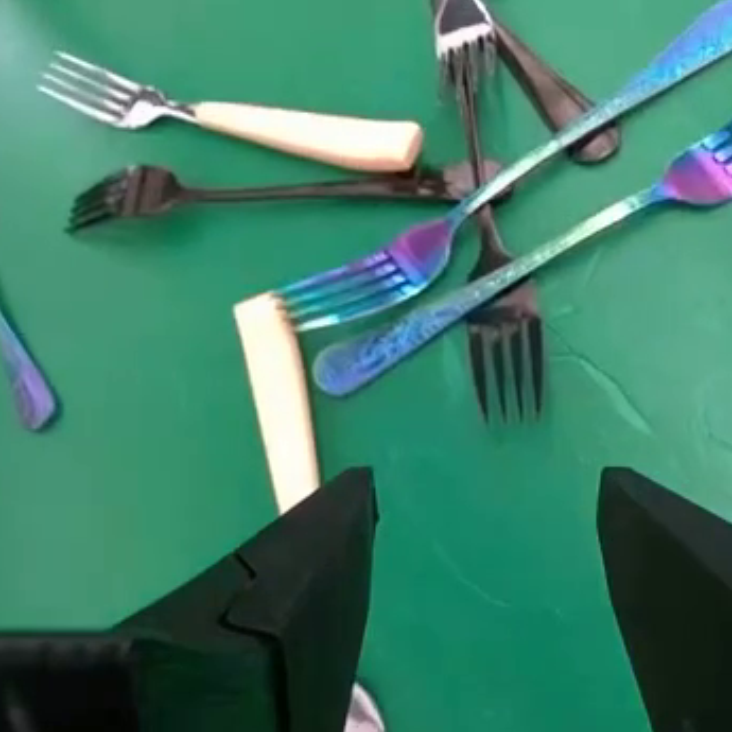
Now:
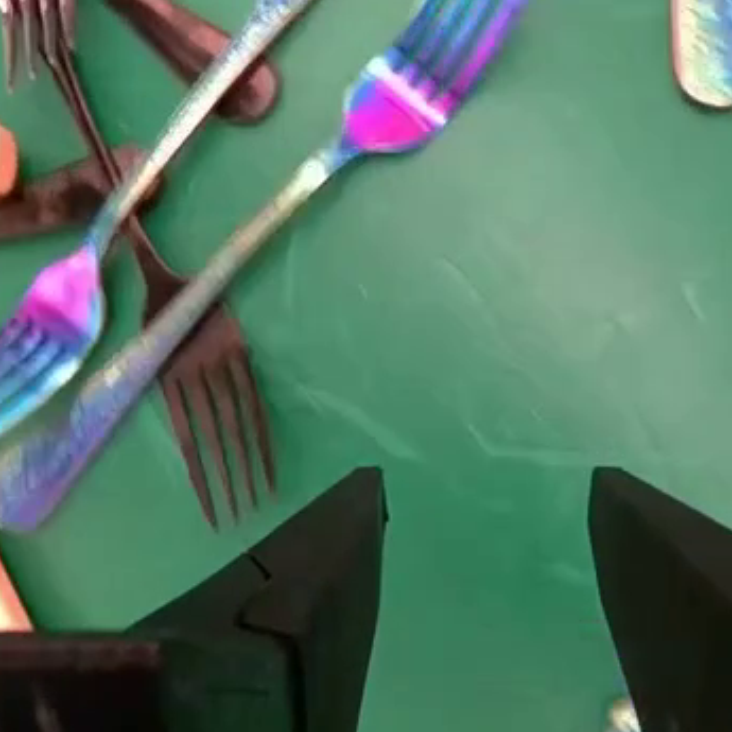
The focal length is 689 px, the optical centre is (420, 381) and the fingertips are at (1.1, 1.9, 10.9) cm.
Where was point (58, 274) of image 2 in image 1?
[422, 231]
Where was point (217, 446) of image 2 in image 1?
[499, 374]
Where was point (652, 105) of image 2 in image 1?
out of view
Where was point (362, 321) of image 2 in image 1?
[633, 321]
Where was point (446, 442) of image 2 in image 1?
[675, 429]
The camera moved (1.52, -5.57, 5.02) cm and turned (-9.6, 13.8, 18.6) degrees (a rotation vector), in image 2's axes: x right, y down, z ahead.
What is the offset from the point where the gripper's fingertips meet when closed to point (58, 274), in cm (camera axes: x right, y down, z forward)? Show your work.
In image 1: (422, 231)
Lens distortion: small
With the camera's turn undone = (422, 231) rotated by (9.6, -13.8, -18.6) degrees = (178, 134)
Disparity in y = 134 - 274 = -140 px
Pixels from centre = 134 - 381 = -247 px
Depth = (focal length · move down - pixels from centre · move ahead) / disparity = (689 · (-5.57) - (-247) · 5.02) / (-140) = (-3837.73 - (-1239.94)) / (-140) = -2597.79 / (-140) = 18.6 cm
Right of the camera = (x - centre x) · depth / focal length = (58 - 420) · 18.6 / 689 = -9.8 cm
Down from the camera = (y - centre y) · depth / focal length = (274 - 381) · 18.6 / 689 = -2.9 cm
From the fingertips = (right, down, depth) - fingertips = (-9.8, -2.9, 18.6) - (1.1, 1.9, 10.9) = (-10.9, -4.8, 7.7) cm
Between the fingers? no
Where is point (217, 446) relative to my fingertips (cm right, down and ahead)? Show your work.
In image 1: (499, 374)
Lens distortion: small
With the camera's turn undone = (499, 374) rotated by (9.6, -13.8, -18.6) degrees = (309, 260)
Disparity in y = 260 - 446 = -186 px
Pixels from centre = 260 - 381 = -121 px
Depth = (focal length · move down - pixels from centre · move ahead) / disparity = (689 · (-5.57) - (-121) · 5.02) / (-186) = (-3837.73 - (-607.42)) / (-186) = -3230.31 / (-186) = 17.4 cm
Right of the camera = (x - centre x) · depth / focal length = (217 - 420) · 17.4 / 689 = -5.1 cm
Down from the camera = (y - centre y) · depth / focal length = (446 - 381) · 17.4 / 689 = 1.6 cm
From the fingertips = (right, down, depth) - fingertips = (-5.1, 1.6, 17.4) - (1.1, 1.9, 10.9) = (-6.2, -0.3, 6.5) cm
Between the fingers? no
